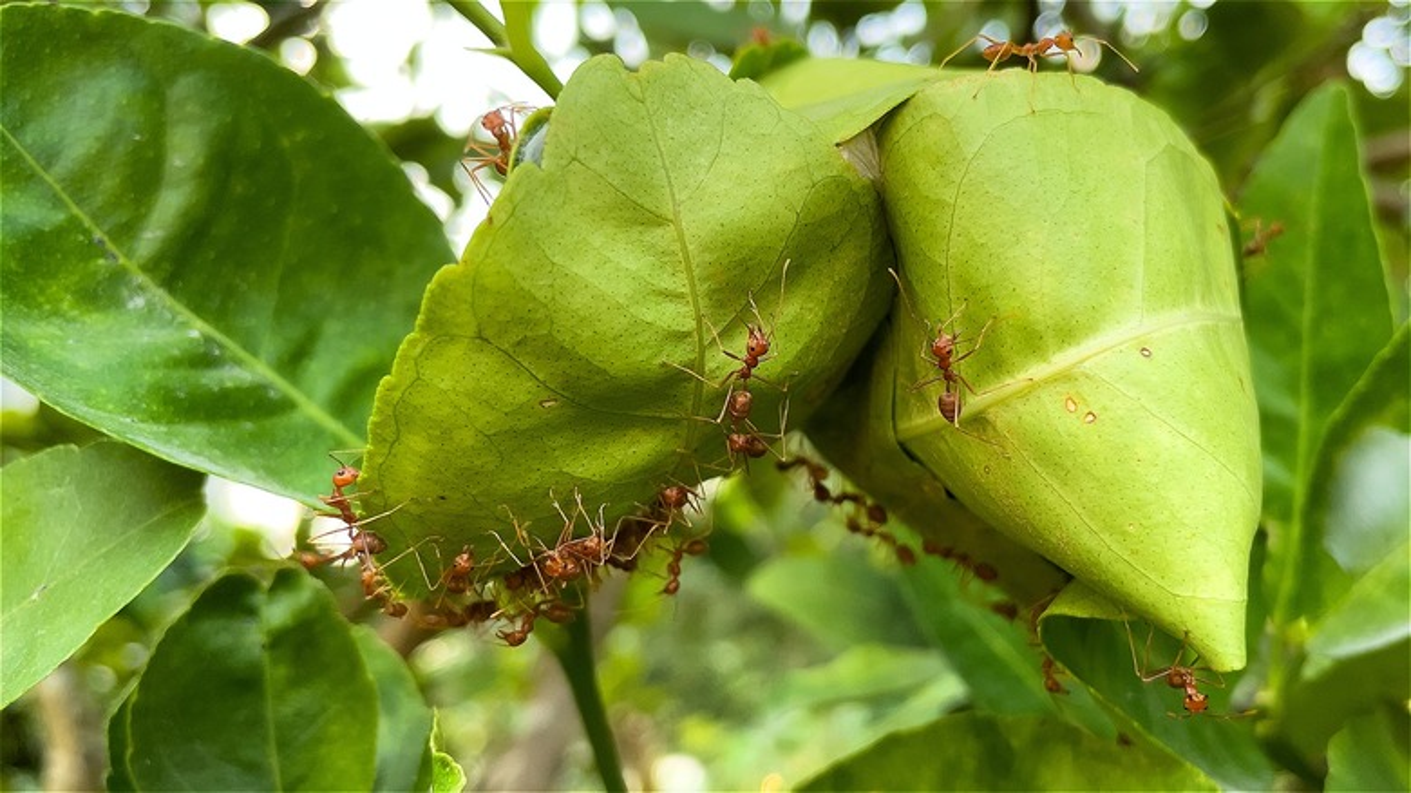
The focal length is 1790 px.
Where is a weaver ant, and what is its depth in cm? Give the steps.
Position in the image: (1033, 51)
Edge pixels: (941, 62), (1135, 64)
Span in the image = sqrt((1135 - 941)**2 + (64 - 62)**2) = 194 px
Actual span ~ 1.7 cm
Distance from the camera = focal length * actual span / span in the image = 1790 * 1.7 / 194 = 15.7 cm
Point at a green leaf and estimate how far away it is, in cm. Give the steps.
Position in the image: (1080, 337)
Edge pixels: (977, 76), (1221, 668)
Span in the image = sqrt((1221 - 977)**2 + (668 - 76)**2) = 640 px
Actual span ~ 4.8 cm
Distance from the camera = focal length * actual span / span in the image = 1790 * 4.8 / 640 = 13.4 cm
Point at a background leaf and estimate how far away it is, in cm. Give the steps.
Position in the image: (1308, 315)
Edge pixels: (1283, 623), (1323, 87)
Span in the image = sqrt((1323 - 1283)**2 + (623 - 87)**2) = 537 px
Actual span ~ 5.5 cm
Distance from the camera = focal length * actual span / span in the image = 1790 * 5.5 / 537 = 18.3 cm
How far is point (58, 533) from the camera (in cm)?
15.5
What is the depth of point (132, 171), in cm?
15.3
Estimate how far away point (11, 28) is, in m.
0.15
